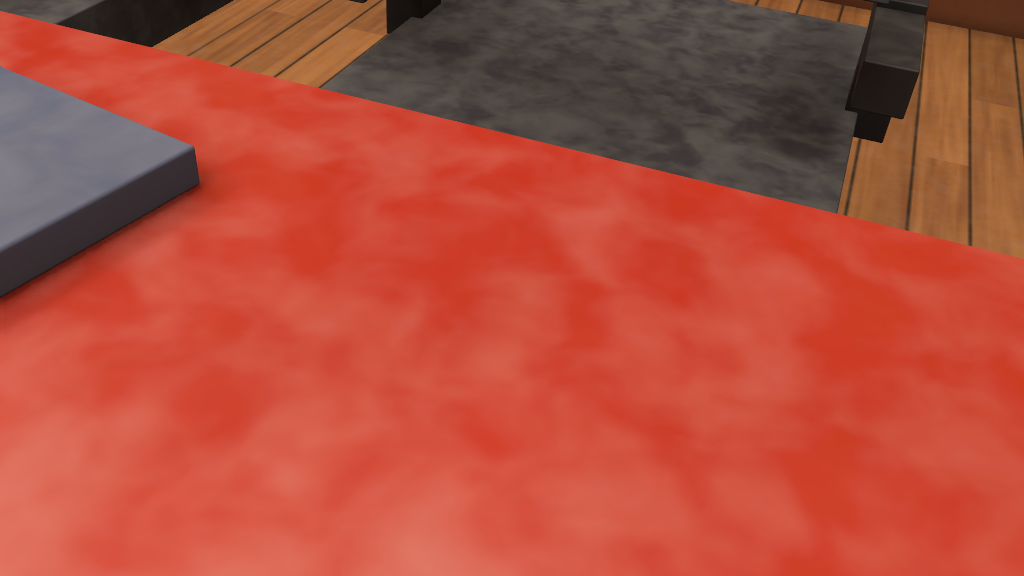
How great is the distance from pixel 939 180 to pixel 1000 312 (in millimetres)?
1814

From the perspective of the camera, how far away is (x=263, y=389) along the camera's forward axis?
1.193 ft

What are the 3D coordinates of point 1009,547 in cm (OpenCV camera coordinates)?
(16.8, 8.8, 32.7)

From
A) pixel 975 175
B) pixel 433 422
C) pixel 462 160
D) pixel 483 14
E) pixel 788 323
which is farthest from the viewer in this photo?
pixel 975 175

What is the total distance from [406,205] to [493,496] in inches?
7.25

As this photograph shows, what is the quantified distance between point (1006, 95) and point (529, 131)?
1940 mm

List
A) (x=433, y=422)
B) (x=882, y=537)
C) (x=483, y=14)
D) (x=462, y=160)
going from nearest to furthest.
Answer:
(x=882, y=537) < (x=433, y=422) < (x=462, y=160) < (x=483, y=14)

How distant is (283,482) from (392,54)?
2.833 ft

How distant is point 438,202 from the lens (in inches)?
18.64

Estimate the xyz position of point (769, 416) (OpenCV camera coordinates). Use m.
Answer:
(0.098, 0.049, 0.369)

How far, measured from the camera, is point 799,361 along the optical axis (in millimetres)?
396

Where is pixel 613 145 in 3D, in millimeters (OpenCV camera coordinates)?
(103, -145, 983)

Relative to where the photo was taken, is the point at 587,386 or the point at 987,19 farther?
the point at 987,19

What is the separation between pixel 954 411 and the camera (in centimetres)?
37.8

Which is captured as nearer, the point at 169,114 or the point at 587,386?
the point at 587,386

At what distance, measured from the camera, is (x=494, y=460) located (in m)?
0.343

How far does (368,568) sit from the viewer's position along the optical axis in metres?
0.304

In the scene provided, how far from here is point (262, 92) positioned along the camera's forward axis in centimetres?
55.3

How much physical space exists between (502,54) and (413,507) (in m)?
0.889

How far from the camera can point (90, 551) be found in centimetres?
30.2

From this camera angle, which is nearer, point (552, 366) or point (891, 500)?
point (891, 500)

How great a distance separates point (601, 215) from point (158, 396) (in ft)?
0.731

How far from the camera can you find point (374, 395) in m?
0.365
